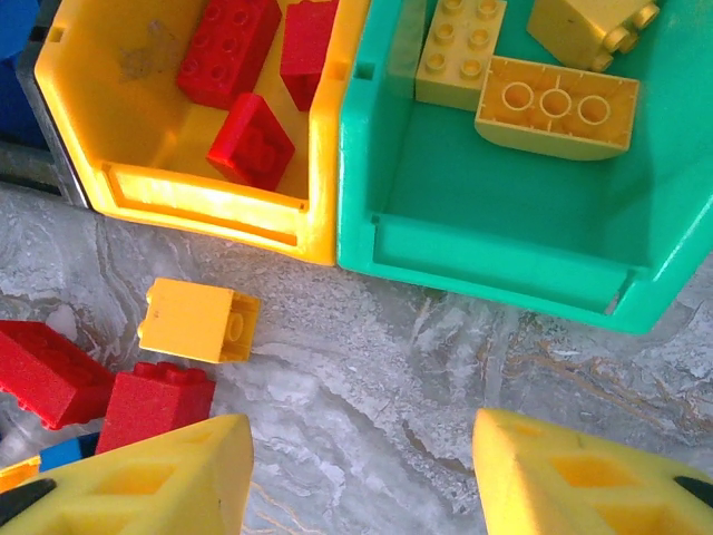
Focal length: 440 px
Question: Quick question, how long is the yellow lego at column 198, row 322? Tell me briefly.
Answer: Around 4.8 centimetres, longest side.

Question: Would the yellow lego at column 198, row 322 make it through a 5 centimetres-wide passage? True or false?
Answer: true

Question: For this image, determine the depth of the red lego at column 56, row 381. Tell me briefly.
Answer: Its depth is about 19.1 centimetres.

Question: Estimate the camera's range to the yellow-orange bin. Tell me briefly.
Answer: 21.1 centimetres or so.

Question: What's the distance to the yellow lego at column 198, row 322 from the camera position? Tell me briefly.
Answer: The camera is 18.6 centimetres from the yellow lego at column 198, row 322.

